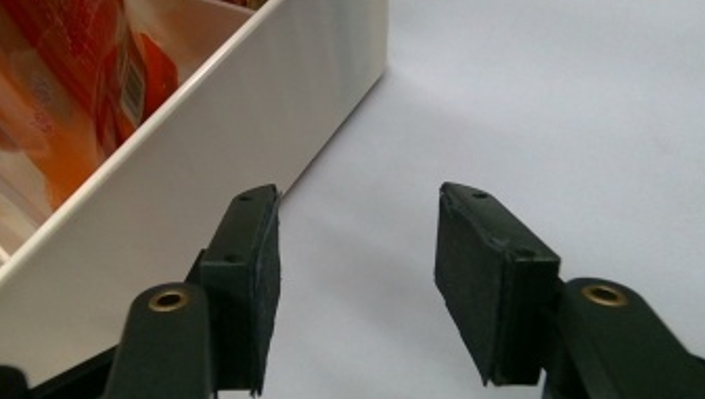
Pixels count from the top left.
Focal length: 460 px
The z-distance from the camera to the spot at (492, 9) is twenty-six centimetres.
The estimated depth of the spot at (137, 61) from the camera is twenty-one centimetres.
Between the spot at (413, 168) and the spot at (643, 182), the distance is nine centimetres.
